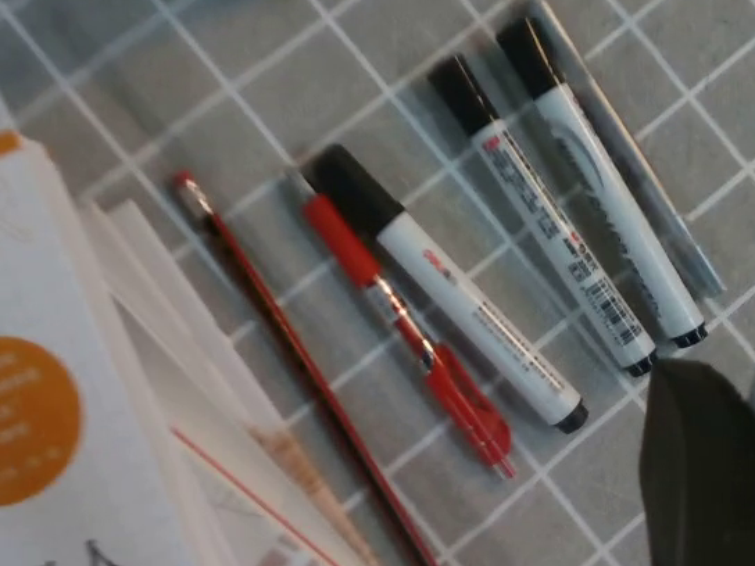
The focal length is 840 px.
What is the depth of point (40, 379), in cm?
25.4
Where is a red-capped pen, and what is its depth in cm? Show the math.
Location: (479, 421)
Endpoints: (291, 170), (514, 469)
Size in the image = √((514 − 291)² + (469 − 170)²) = 373 px
True size ≈ 14.3 cm
Distance from the camera = focal length × true size ÷ size in the image = 840 × 14.3 ÷ 373 = 32.2 cm
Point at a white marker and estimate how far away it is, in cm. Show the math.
Location: (522, 42)
Endpoints: (513, 24), (695, 342)
Size in the image = √((695 − 513)² + (342 − 24)²) = 366 px
True size ≈ 14.2 cm
Distance from the camera = focal length × true size ÷ size in the image = 840 × 14.2 ÷ 366 = 32.6 cm
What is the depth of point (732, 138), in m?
0.342
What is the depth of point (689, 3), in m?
0.344
